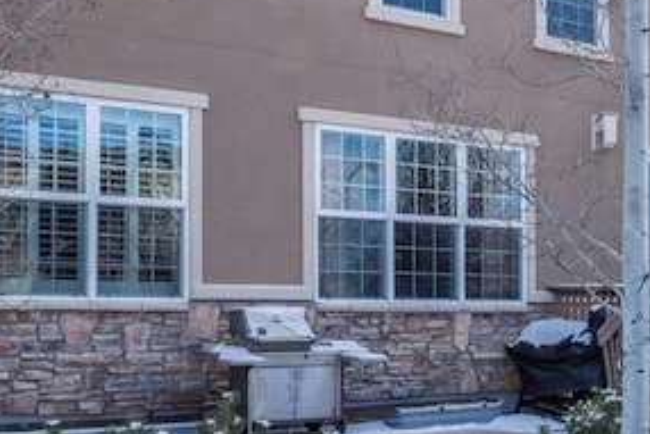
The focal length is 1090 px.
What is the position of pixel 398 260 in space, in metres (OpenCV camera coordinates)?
(0.74, 0.43, 10.81)

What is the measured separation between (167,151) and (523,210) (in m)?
3.90

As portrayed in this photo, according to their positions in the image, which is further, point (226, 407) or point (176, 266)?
point (176, 266)

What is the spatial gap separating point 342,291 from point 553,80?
3.35 meters

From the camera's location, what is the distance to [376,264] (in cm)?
1066

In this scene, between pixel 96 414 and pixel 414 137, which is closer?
pixel 96 414

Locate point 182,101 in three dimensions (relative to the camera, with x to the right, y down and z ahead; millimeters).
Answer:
(-1228, -1010, 9567)

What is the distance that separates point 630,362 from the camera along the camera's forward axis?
156 inches

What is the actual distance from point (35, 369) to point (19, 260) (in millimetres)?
879

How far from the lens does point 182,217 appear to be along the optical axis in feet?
31.5

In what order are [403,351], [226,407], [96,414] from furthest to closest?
[403,351], [96,414], [226,407]

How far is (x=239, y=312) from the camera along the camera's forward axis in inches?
373

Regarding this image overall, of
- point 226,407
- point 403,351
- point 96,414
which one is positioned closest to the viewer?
point 226,407

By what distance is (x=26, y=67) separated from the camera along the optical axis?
8673 millimetres

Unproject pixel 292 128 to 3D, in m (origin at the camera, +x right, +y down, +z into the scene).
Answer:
(-0.30, -0.83, 10.17)

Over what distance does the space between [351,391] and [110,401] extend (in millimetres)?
2311

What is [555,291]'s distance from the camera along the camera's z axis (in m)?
11.7

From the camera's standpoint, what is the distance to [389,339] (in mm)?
10576

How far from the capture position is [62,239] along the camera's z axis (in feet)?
29.8

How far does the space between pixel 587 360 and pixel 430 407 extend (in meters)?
1.57

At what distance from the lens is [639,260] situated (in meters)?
4.02

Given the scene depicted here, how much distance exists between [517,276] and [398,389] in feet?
6.48

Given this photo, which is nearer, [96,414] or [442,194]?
[96,414]
